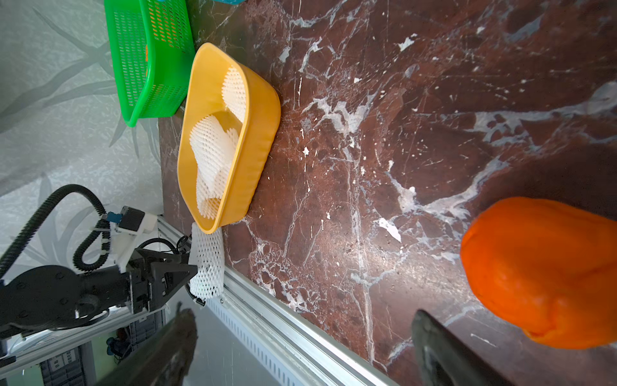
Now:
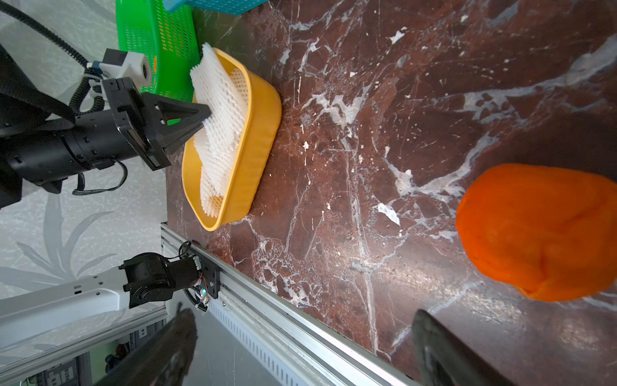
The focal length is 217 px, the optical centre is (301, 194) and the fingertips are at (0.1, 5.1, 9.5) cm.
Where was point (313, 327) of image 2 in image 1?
[311, 332]
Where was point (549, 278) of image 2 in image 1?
[556, 327]
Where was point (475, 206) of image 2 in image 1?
[482, 242]
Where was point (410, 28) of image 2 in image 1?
[421, 35]
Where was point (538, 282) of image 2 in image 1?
[545, 329]
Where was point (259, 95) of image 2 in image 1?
[257, 98]
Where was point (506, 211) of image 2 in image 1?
[516, 257]
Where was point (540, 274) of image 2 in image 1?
[548, 323]
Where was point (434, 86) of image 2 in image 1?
[444, 101]
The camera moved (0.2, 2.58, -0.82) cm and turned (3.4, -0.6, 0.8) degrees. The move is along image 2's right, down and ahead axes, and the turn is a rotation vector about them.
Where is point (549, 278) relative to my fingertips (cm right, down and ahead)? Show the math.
Same point in image 1: (556, 327)
Lens distortion: small
Corrected for the turn = (556, 327) rotated by (-3.4, 0.6, -0.8) degrees = (574, 343)
Disparity in y = 343 - 278 = 65 px
Pixels from centre = 343 - 194 = 149 px
Depth = (focal length * move down - pixels from centre * move ahead) / disparity = (217 * 2.58 - 149 * (-0.82)) / 65 = (559.86 - (-122.18)) / 65 = 682.04 / 65 = 10.5 cm
Right of the camera ≈ 12.0 cm
Down from the camera ≈ 3.8 cm
Offset = (right, down, depth) - fingertips = (12.0, 3.8, 10.5) - (0.1, 5.1, 9.5) = (11.9, -1.3, 1.0) cm
If I closed now, would that point be between the fingertips? no
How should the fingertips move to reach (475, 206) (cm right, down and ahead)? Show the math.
Same point in image 1: (482, 242)
Lens distortion: small
Corrected for the turn = (482, 242) rotated by (-3.4, 0.6, -0.8) degrees = (489, 254)
Disparity in y = 254 - 206 = 48 px
Pixels from centre = 254 - 194 = 60 px
Depth = (focal length * move down - pixels from centre * move ahead) / disparity = (217 * 2.58 - 60 * (-0.82)) / 48 = (559.86 - (-49.2)) / 48 = 609.06 / 48 = 12.7 cm
Right of the camera = (x - centre x) * depth / focal length = (475 - 301) * 12.7 / 217 = 10.2 cm
Down from the camera = (y - centre y) * depth / focal length = (206 - 194) * 12.7 / 217 = 0.7 cm
Offset = (right, down, depth) - fingertips = (10.2, 0.7, 12.7) - (0.1, 5.1, 9.5) = (10.1, -4.4, 3.2) cm
If I closed now, would that point be between the fingertips? no
